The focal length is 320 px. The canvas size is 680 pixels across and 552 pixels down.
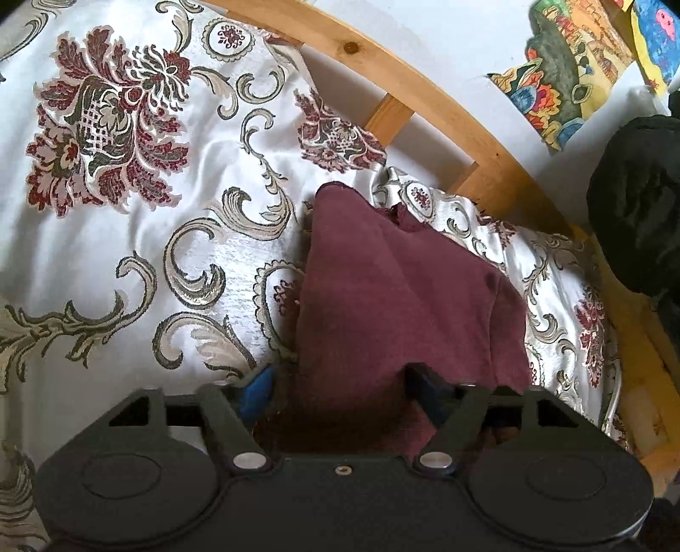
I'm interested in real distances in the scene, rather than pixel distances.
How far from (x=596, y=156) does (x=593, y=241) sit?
0.676 ft

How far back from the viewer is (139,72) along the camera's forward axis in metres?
0.169

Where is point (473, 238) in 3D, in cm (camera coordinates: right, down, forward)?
(18.6, -7.9, 42.7)

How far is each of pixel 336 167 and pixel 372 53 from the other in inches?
7.21

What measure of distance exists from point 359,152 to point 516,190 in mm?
306

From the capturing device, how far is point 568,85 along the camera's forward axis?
39.5 centimetres

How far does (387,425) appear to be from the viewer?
139mm

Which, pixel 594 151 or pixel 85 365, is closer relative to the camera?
pixel 85 365

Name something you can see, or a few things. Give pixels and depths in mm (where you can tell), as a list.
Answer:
- black garment (638, 204)
- wooden bed rail (425, 98): 385 mm
- floral bedspread (128, 238): 160 mm
- small maroon garment (391, 297): 183 mm

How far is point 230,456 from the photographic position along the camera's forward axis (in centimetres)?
6.0

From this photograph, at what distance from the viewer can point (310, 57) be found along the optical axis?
35.0 centimetres

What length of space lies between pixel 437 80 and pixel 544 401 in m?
0.514

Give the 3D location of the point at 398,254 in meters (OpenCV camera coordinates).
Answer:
(0.040, -0.029, 0.233)

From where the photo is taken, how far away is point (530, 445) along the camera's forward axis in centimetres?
5.9

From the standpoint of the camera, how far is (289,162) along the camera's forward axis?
0.313m

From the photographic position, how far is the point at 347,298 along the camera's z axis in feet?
0.551

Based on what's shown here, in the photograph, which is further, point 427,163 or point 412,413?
point 427,163

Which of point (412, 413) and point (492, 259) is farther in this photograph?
point (492, 259)
